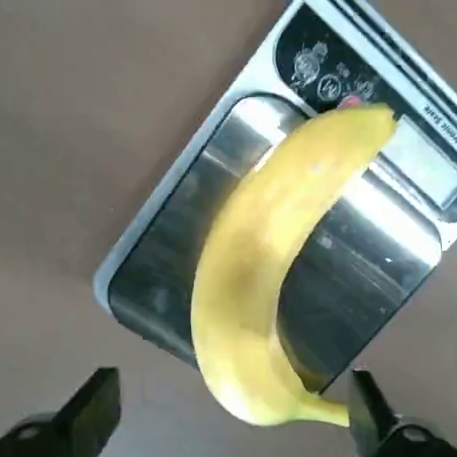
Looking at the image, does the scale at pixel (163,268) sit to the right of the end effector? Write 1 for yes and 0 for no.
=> 0
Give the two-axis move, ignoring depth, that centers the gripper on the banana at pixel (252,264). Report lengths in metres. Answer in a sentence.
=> It needs 0.005 metres to the right and 0.041 metres up.
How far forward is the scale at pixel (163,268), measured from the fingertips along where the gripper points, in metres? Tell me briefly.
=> Something like 0.061 metres.
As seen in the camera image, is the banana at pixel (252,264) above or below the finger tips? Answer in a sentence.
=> The banana at pixel (252,264) appears above the finger tips in the camera image.
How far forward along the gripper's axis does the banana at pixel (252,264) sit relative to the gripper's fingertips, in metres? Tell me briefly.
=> About 0.026 metres, forward only.
